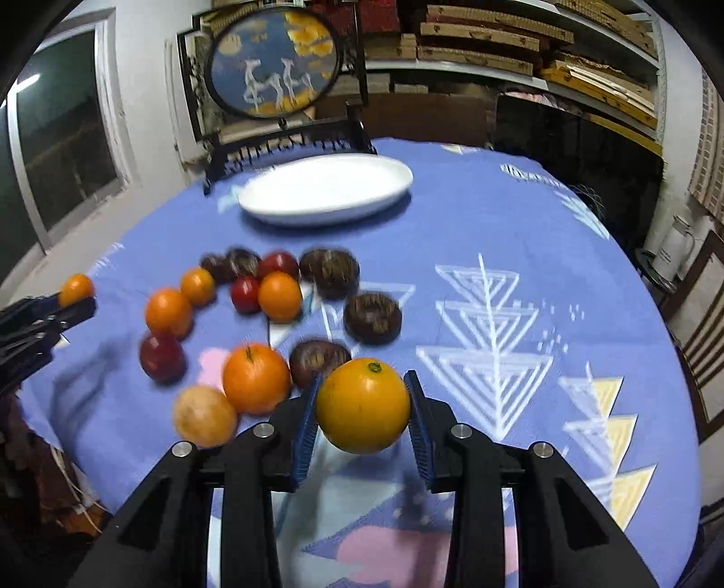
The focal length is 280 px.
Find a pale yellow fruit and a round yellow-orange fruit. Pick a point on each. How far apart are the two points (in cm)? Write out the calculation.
Pale yellow fruit: at (205, 415), depth ~ 13.2 cm
Round yellow-orange fruit: at (363, 406), depth ~ 9.4 cm
Offset across the image ~ 9.4 cm
Depth offset = 13.2 - 9.4 = 3.8 cm
Total distance = sqrt(offset across the image**2 + depth offset**2) = sqrt(9.4**2 + 3.8**2) = 10.1 cm
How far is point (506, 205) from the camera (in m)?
0.362
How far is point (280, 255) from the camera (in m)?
0.234
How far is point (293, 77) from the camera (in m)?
0.443
